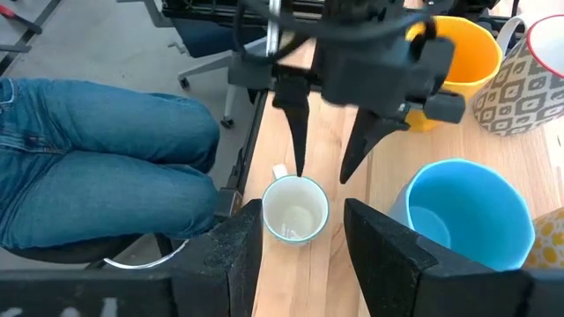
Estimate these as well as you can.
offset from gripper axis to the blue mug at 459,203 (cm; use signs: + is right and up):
15.2, -6.9
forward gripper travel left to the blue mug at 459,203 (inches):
5.1
